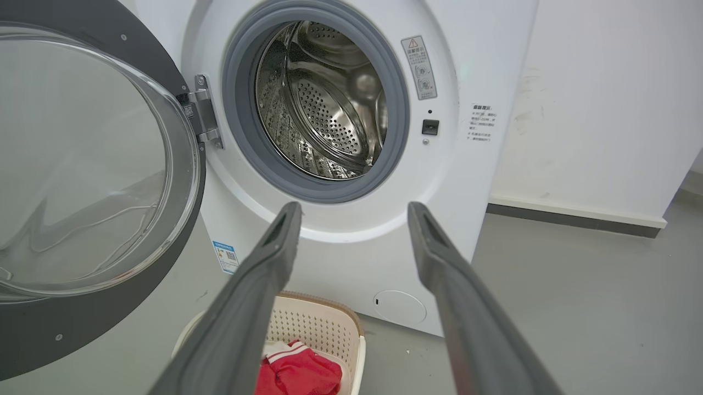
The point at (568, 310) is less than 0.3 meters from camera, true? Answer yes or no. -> no
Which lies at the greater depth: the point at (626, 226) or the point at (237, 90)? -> the point at (626, 226)
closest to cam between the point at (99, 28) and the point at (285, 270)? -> the point at (285, 270)
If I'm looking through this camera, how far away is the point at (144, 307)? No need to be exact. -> around 0.71 meters
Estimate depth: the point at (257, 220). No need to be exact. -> around 0.59 meters
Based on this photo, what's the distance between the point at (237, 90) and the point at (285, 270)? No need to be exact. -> around 0.48 meters
